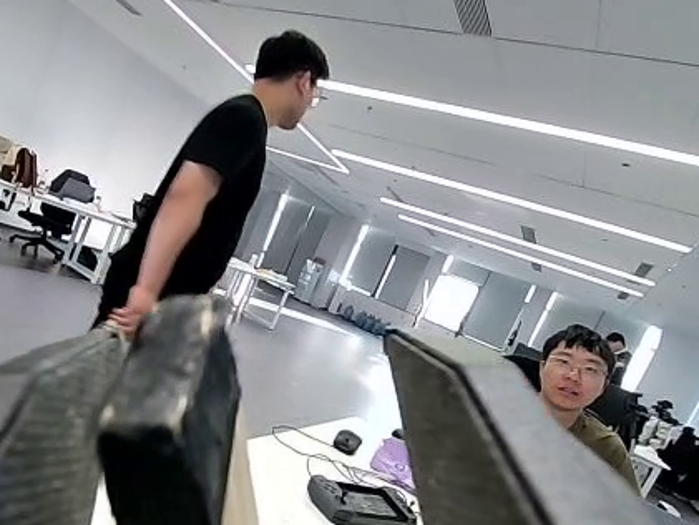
### Depth estimate for point column 567, row 334, please. Tell me briefly.
Roughly 53.3 inches.

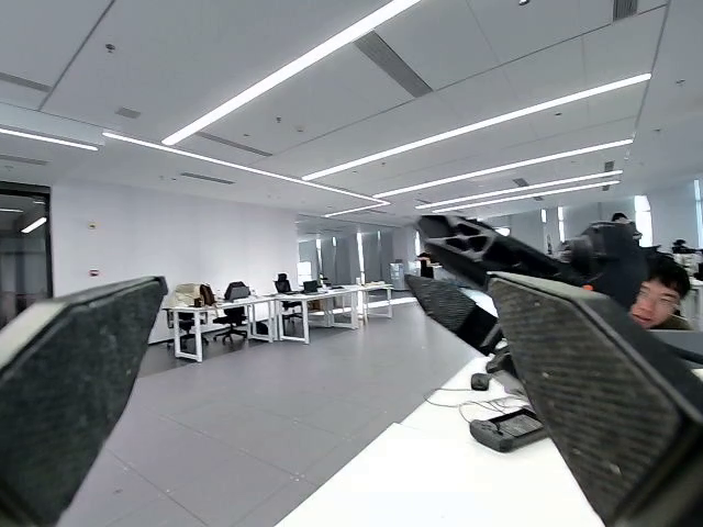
### Depth estimate for point column 126, row 303, please. Tell me briefly.
Roughly 3.0 inches.

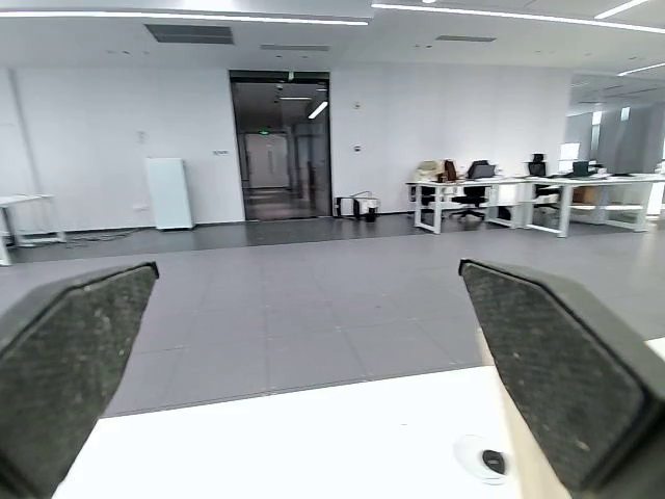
### Depth estimate for point column 321, row 437, please. Tell me briefly.
Roughly 14.9 inches.

